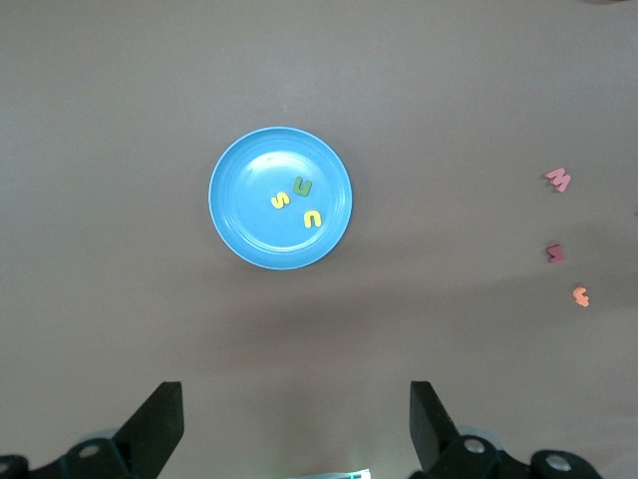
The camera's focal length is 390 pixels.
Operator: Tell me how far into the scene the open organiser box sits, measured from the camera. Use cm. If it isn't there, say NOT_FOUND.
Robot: NOT_FOUND
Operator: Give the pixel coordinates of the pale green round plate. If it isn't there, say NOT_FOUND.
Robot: NOT_FOUND
